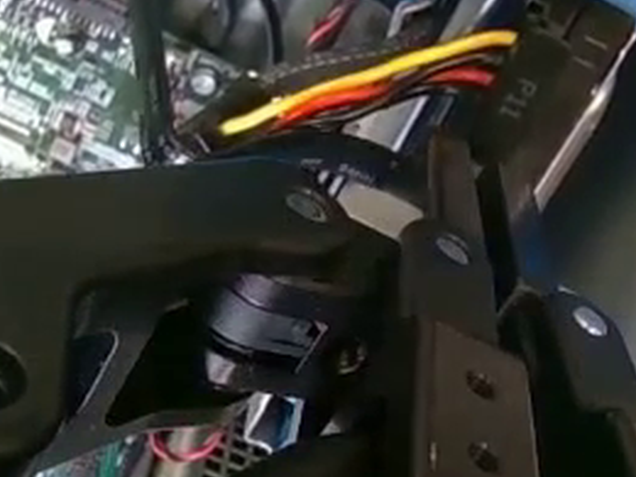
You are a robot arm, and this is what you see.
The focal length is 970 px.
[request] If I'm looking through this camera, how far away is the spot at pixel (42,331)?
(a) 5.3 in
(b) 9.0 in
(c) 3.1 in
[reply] (c)
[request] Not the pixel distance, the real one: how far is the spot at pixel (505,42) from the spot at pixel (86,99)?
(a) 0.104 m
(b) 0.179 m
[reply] (b)
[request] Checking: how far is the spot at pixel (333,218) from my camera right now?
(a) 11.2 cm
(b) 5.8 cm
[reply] (a)
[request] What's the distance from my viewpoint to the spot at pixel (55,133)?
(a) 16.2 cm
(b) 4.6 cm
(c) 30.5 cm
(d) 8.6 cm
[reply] (c)
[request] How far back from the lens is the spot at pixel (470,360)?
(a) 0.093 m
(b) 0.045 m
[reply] (a)
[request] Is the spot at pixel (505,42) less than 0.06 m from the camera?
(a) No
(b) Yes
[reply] (a)
